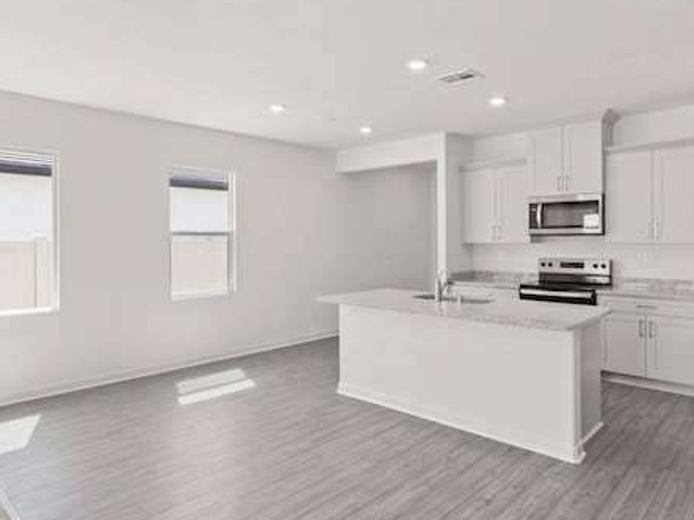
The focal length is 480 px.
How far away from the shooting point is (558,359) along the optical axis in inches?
128

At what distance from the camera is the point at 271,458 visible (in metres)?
3.17

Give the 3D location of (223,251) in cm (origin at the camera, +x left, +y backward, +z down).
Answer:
(154, -584, -11)

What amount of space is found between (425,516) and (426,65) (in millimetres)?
2967

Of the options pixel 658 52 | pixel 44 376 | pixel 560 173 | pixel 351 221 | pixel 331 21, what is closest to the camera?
pixel 331 21

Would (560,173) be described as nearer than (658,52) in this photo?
No

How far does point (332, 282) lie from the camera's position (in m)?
7.14

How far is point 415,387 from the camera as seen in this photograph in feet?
13.1

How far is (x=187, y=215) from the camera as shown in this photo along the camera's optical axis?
5.45 m

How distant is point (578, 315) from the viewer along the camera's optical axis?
332 cm

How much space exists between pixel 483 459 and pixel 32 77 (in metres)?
4.39

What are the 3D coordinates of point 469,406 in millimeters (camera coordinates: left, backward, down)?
(-905, -3686, 1086)

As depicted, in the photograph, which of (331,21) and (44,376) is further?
(44,376)

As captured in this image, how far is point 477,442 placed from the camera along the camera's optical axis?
11.4ft

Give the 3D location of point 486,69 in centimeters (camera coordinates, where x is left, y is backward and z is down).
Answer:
(-107, -369, -148)

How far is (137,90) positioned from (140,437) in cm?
283

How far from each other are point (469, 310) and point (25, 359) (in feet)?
12.7

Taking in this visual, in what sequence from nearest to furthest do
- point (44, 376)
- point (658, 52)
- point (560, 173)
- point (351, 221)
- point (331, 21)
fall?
point (331, 21), point (658, 52), point (44, 376), point (560, 173), point (351, 221)

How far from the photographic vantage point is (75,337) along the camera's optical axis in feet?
14.8

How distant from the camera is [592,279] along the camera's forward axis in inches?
215

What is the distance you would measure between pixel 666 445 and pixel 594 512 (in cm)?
121

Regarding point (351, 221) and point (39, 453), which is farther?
point (351, 221)

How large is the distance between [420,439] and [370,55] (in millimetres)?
2754
